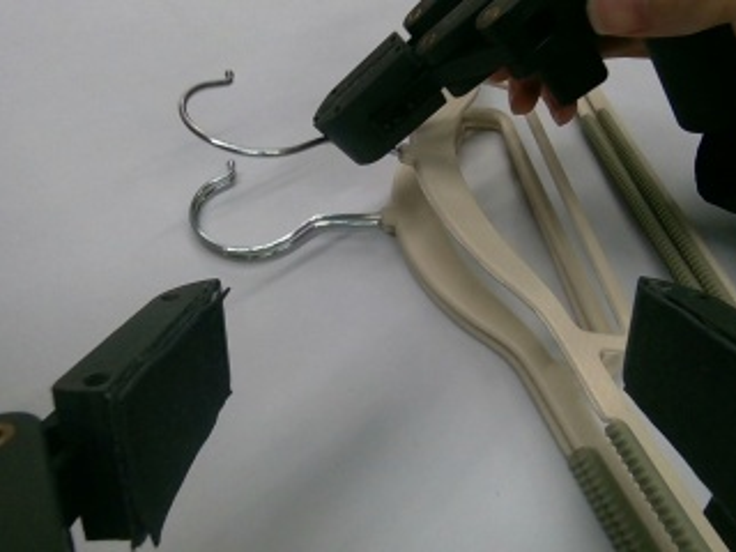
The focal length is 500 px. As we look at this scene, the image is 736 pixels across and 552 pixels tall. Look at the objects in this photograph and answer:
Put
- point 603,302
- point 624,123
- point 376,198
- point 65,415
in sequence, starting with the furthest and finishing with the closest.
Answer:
1. point 624,123
2. point 376,198
3. point 603,302
4. point 65,415

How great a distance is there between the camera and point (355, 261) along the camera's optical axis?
19.8cm

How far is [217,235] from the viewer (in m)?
0.200

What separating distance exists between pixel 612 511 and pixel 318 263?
0.128 meters

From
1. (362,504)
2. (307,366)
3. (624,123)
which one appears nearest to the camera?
(362,504)

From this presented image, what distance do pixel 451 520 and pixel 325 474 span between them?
0.126 ft

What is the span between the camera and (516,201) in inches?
8.94

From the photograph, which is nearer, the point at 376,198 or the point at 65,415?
the point at 65,415

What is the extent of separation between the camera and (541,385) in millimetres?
167

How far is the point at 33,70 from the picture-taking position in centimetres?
25.5

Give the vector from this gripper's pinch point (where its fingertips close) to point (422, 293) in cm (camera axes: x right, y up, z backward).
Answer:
(0.9, 0.1, -7.8)

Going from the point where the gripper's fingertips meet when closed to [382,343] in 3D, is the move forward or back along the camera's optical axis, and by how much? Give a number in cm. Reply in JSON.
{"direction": "forward", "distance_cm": 6.2}

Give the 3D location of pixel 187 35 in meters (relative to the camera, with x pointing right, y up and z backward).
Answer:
(-0.105, 0.140, -0.290)

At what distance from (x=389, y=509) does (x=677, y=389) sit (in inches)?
3.46

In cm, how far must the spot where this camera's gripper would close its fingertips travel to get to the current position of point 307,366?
6.7

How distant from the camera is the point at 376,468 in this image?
5.85 inches

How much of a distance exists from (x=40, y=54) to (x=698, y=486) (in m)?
0.351

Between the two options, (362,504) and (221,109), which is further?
(221,109)

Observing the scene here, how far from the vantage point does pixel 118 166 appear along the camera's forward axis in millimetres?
218

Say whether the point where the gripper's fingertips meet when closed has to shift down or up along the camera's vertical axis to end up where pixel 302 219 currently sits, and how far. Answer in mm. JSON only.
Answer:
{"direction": "up", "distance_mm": 31}

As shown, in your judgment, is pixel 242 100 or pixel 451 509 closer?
pixel 451 509

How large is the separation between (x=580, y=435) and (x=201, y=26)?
29.6cm

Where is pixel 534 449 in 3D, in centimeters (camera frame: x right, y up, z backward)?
(5.3, -5.5, -15.6)

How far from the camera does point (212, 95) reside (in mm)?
256

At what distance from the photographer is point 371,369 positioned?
169mm

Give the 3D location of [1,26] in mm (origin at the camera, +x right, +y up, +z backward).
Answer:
(-204, 139, -278)

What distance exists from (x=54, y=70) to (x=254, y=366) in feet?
0.674
